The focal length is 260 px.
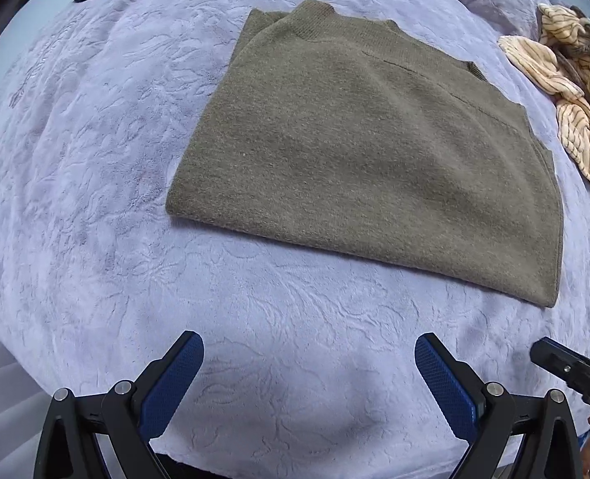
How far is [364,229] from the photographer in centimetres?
18.7

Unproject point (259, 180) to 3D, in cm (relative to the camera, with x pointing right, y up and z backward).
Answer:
(-2.7, 4.4, -18.7)

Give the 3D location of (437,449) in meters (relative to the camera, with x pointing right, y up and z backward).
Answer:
(0.142, -0.208, -0.159)

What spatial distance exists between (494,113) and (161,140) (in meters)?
0.381

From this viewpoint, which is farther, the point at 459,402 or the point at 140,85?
the point at 140,85

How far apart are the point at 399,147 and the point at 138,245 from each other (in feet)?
0.757

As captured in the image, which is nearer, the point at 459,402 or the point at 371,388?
the point at 459,402

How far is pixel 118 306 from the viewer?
0.543 feet

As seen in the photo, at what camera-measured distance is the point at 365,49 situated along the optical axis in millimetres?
214

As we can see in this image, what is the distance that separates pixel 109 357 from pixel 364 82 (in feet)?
1.098

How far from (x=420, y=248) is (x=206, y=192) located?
0.172 meters

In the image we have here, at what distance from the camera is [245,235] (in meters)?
0.181

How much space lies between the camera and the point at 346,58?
0.207 m

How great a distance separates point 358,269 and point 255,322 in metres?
0.084

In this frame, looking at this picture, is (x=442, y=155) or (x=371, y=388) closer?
(x=371, y=388)

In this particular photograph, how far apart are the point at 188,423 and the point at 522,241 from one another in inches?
14.66

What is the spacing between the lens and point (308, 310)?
0.573ft

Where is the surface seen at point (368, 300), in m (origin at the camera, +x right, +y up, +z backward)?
(0.054, -0.044, -0.179)

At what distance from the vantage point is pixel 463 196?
7.85 inches

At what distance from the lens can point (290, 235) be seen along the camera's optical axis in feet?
0.594

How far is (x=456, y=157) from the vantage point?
201 millimetres
